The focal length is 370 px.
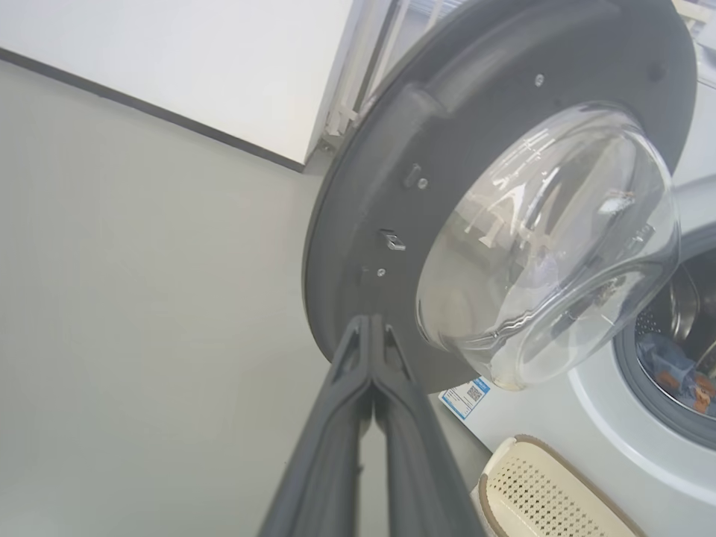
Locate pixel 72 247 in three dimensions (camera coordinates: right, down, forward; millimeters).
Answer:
(-541, -41, 719)

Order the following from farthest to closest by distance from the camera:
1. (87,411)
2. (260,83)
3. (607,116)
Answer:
(260,83) > (87,411) > (607,116)

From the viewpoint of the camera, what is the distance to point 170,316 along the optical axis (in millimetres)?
678

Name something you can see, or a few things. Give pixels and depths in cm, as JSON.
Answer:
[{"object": "dark baseboard", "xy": [127, 99], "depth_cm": 131.7}]

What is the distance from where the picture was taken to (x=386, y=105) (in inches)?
8.70

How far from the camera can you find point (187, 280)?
2.504ft

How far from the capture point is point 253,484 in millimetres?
507

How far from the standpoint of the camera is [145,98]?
130.9 centimetres

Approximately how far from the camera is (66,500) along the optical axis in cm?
41.5

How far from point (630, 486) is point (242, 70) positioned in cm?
148.6

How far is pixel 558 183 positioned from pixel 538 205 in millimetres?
20

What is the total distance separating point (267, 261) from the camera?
0.907 metres

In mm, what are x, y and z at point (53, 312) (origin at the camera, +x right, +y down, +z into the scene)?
(-478, 70, 595)

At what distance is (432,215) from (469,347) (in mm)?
117

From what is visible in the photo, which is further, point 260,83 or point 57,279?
point 260,83

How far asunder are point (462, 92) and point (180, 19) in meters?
1.358

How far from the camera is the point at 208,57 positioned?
1.239m

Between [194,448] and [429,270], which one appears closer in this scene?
[429,270]
